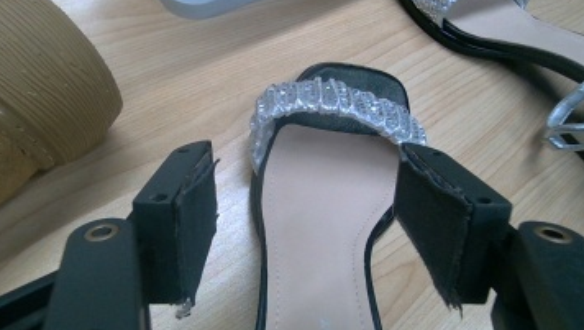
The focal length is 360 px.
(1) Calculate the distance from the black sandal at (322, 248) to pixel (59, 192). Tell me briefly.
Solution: roughly 5.2 inches
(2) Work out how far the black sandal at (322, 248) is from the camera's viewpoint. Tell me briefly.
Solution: The depth is 6.3 inches.
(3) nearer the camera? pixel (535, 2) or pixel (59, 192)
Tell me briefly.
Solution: Pixel (59, 192).
